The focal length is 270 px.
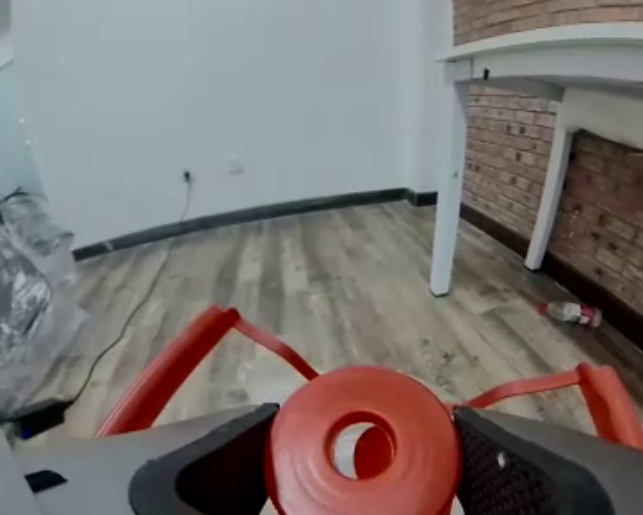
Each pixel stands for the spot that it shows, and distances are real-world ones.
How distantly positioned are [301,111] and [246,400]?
4.686 feet

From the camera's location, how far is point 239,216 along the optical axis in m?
1.67

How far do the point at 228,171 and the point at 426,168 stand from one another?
118.7cm

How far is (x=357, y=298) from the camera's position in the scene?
3.060 feet

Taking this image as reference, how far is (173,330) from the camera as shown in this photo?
0.89 metres

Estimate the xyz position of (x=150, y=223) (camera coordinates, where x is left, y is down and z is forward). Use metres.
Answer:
(1.071, -0.219, 1.585)

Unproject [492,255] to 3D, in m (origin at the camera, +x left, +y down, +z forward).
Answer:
(-0.762, -0.017, 1.062)

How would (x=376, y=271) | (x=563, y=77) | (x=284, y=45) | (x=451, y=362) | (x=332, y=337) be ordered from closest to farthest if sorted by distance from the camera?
(x=563, y=77) < (x=451, y=362) < (x=332, y=337) < (x=376, y=271) < (x=284, y=45)

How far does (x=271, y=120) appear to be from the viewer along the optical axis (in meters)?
1.44

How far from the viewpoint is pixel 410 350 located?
69.9 cm

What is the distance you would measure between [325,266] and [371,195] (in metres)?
0.80

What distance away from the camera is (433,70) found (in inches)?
50.70

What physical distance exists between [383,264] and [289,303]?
0.42 m

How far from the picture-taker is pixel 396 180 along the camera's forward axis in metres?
1.71

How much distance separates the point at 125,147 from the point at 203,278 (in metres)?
0.96

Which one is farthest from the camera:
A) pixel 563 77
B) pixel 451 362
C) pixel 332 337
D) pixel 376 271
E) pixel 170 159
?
pixel 170 159

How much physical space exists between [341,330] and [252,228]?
100.7 cm

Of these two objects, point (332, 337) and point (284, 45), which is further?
point (284, 45)

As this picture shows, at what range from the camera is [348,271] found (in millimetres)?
1085

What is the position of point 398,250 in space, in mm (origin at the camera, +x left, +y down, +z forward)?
(-348, -35, 1194)

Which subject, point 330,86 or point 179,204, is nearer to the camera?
point 330,86

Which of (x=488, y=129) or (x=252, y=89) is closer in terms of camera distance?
(x=488, y=129)

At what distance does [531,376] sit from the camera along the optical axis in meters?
0.54
